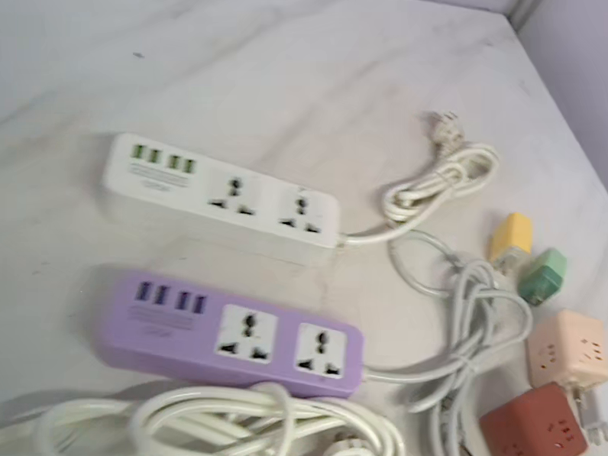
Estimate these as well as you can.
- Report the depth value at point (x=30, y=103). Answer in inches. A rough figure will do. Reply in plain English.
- The estimated depth of point (x=30, y=103) from the camera is 17 inches.
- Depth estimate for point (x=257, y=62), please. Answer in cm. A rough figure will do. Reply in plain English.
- Looking through the camera, point (x=257, y=62) is about 53 centimetres away.
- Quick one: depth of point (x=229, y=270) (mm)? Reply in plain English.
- The range from the camera to point (x=229, y=270) is 404 millimetres.
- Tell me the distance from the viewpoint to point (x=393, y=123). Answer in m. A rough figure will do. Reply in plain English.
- The camera is separated from point (x=393, y=123) by 0.55 metres.
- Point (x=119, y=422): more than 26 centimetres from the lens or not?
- yep
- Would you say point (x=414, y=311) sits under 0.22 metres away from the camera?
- nope
